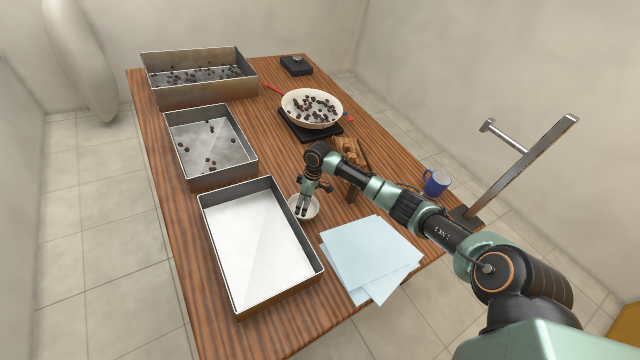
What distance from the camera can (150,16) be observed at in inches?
80.25

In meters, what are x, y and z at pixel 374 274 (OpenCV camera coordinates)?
(0.188, 0.326, 0.889)

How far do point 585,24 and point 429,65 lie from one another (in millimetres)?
1118

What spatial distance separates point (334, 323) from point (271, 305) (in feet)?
0.652

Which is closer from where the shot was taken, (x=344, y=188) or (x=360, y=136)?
(x=344, y=188)

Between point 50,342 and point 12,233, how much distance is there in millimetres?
584

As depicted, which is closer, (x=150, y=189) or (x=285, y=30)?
(x=150, y=189)

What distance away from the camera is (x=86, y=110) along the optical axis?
2.257 meters

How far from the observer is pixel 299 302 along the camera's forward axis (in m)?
0.805

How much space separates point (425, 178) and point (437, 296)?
903 mm

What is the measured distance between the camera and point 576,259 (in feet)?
6.521

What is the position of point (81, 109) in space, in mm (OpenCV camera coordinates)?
(-2073, -613, 2241)

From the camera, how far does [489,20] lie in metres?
2.006

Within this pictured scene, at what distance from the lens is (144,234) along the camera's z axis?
161.9 cm

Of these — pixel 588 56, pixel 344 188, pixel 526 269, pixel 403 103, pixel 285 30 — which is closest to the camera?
pixel 526 269

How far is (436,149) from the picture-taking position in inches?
105.85

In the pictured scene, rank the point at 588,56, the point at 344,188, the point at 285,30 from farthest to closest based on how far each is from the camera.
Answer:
the point at 285,30 → the point at 588,56 → the point at 344,188

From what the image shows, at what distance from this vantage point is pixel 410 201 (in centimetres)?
66.6

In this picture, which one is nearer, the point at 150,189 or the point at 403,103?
the point at 150,189

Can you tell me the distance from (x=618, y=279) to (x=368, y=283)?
218.2 centimetres

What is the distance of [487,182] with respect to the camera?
7.869ft

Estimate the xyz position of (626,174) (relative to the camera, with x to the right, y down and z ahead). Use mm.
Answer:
(1937, -35, 1629)

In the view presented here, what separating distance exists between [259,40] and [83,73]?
4.855ft
